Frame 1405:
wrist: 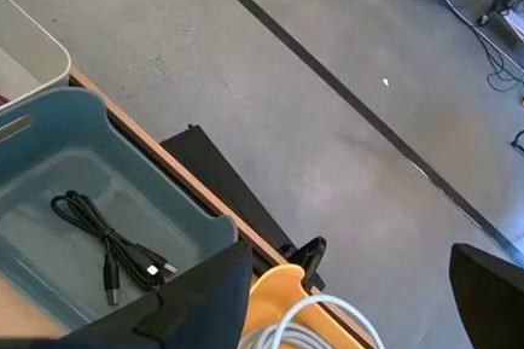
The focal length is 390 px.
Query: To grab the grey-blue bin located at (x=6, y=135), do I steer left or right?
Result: Going by the photo, left.
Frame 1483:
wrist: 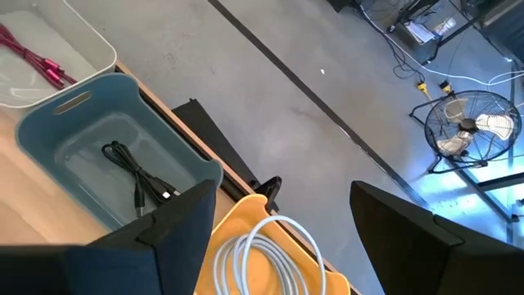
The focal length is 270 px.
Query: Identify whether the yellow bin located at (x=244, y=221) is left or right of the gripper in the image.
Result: For the yellow bin located at (x=244, y=221), it's left.
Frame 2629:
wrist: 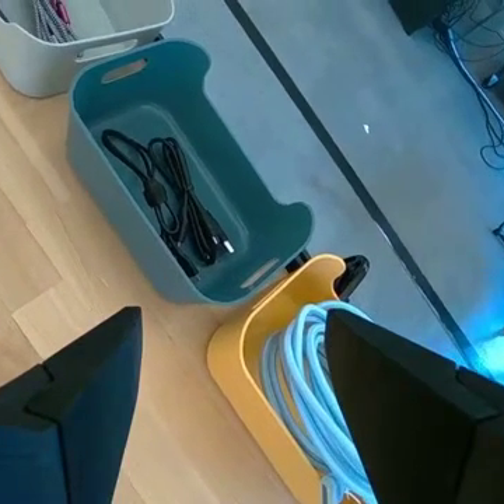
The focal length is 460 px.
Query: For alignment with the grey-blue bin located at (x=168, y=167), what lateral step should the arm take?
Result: Around 3.6 centimetres to the left.
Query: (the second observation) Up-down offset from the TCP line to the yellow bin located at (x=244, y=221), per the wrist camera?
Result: That's 19.4 centimetres down, gripper frame.
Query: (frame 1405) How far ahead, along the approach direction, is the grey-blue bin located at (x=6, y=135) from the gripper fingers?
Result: Around 21.1 centimetres forward.
